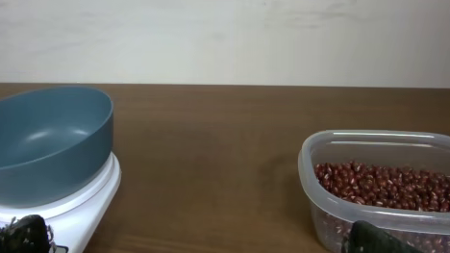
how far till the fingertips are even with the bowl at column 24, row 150 25.3 centimetres
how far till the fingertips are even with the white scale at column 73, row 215 16.8 centimetres
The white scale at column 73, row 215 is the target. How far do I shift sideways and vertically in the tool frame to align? left 12.7 centimetres, then down 14.3 centimetres
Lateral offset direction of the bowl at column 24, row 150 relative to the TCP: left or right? left
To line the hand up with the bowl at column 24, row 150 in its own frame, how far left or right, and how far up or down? left 21.4 centimetres, then down 11.9 centimetres
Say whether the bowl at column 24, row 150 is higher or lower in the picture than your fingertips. higher
